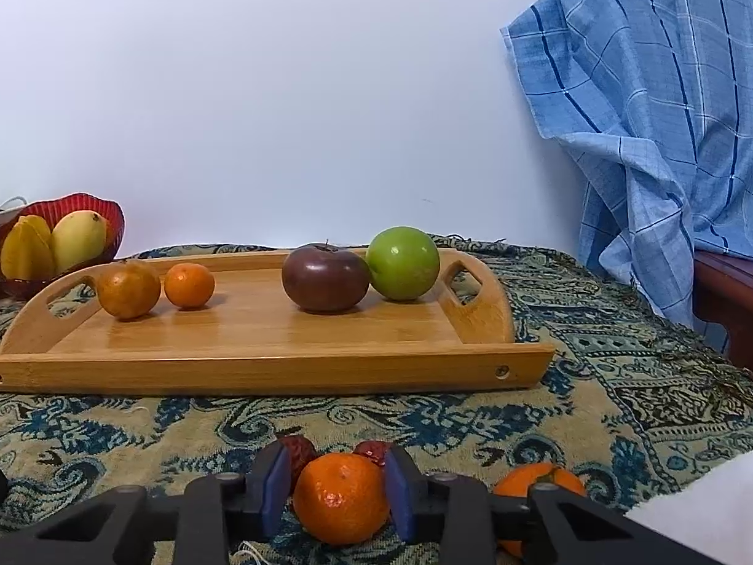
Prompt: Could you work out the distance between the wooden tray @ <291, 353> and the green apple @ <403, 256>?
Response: 14.1 cm

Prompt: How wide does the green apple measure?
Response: 5.4 cm

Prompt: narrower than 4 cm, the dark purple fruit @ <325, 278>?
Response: nope

